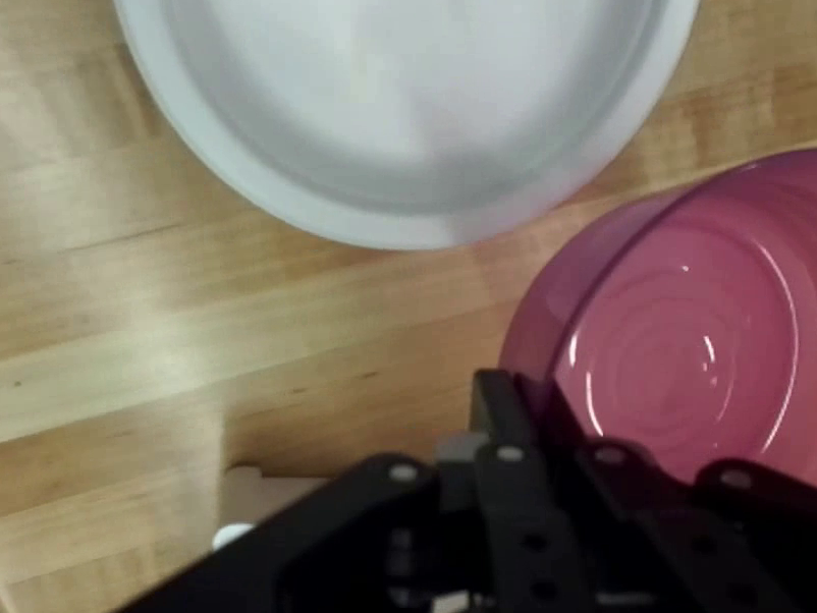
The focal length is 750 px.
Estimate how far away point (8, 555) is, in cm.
25.6
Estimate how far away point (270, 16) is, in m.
0.204
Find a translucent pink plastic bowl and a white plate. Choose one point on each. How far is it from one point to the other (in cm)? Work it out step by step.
Translucent pink plastic bowl: at (765, 322), depth ≈ 22.1 cm
White plate: at (403, 103), depth ≈ 21.9 cm
Difference in the image plane ≈ 12.5 cm
Depth difference = 22.1 − 21.9 = 0.2 cm
Total distance = √(difference in the image plane² + depth difference²) = √(12.5² + 0.2²) = 12.5 cm
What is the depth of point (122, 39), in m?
0.206
